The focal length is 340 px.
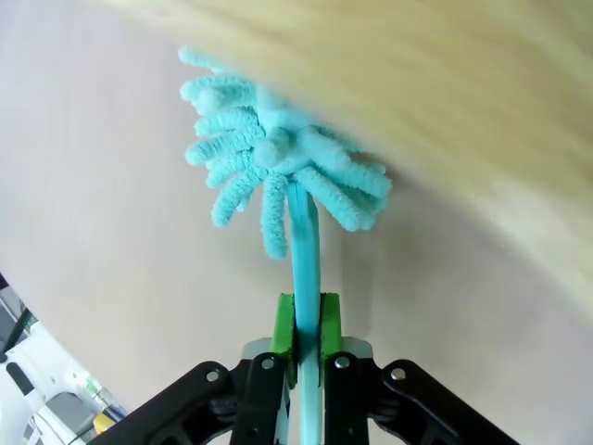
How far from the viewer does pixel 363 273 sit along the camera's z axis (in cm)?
19.4

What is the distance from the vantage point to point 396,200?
0.578 ft

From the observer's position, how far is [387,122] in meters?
0.154

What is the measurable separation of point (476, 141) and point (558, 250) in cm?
8.4

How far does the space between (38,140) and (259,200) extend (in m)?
0.244

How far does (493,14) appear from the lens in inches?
5.09

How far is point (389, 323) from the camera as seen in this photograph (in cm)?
19.8

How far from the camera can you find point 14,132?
0.858ft

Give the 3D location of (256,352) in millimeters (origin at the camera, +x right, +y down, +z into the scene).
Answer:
(-14, 43, 111)

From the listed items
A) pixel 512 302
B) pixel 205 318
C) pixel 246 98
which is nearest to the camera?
pixel 246 98

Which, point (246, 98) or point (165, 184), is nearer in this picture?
point (246, 98)

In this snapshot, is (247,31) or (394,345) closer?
(247,31)

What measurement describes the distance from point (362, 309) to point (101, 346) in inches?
11.11

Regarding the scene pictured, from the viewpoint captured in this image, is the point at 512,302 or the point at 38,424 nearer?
the point at 512,302

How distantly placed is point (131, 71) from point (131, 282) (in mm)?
167

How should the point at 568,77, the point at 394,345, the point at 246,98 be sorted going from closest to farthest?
the point at 246,98 < the point at 568,77 < the point at 394,345

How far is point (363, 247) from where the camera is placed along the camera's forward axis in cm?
18.9

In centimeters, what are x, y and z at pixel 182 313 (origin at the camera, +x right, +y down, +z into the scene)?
(-8.9, 6.7, 24.8)

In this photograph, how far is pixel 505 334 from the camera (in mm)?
178

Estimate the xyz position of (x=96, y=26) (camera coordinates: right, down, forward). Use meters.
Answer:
(-0.157, -0.159, 0.197)

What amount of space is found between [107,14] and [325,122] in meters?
0.224

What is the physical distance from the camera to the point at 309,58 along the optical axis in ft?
0.505

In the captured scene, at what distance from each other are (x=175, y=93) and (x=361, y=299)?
0.176 meters
